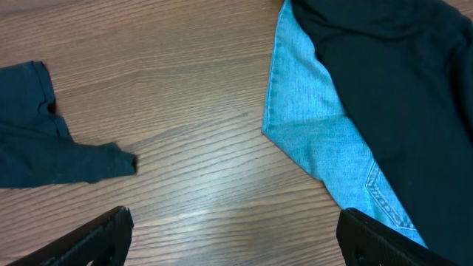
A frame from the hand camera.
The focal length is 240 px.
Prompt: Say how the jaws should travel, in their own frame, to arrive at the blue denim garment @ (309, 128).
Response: 0.103 m to the right / 0.062 m down / 0.235 m forward.

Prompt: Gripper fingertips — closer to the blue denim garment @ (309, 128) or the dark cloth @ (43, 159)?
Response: The blue denim garment.

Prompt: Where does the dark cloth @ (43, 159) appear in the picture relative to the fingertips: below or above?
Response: Above.

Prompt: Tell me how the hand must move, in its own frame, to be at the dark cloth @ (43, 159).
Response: 0.270 m to the left / 0.103 m down / 0.214 m forward.

